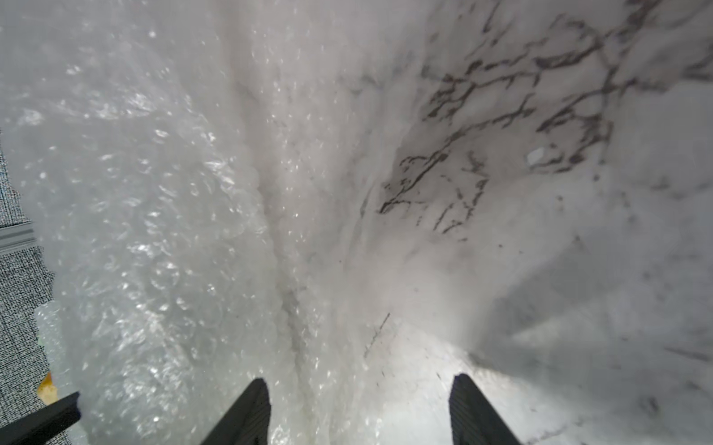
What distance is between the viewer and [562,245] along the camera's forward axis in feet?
0.260

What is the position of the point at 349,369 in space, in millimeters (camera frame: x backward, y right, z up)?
(-139, -4, -64)

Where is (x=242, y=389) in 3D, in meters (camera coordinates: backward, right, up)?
(-0.144, -0.056, -0.076)

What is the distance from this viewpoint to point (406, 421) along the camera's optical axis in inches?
5.09

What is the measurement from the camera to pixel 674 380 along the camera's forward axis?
7.3cm

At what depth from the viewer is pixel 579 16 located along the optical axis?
0.067 metres

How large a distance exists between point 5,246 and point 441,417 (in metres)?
0.935

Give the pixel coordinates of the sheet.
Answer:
(305,340)

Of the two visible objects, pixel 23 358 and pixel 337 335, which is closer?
pixel 337 335

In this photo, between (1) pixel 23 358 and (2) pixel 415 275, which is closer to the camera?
(2) pixel 415 275

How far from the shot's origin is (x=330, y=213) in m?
0.120

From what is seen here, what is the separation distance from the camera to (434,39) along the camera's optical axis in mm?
85

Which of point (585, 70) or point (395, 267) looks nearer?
point (585, 70)

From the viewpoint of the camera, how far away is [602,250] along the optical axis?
7.5 centimetres

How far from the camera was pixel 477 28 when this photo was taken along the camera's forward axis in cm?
7.8

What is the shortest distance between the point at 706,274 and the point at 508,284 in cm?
3.9

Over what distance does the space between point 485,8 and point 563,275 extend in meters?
0.067

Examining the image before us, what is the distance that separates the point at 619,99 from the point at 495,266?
0.153ft
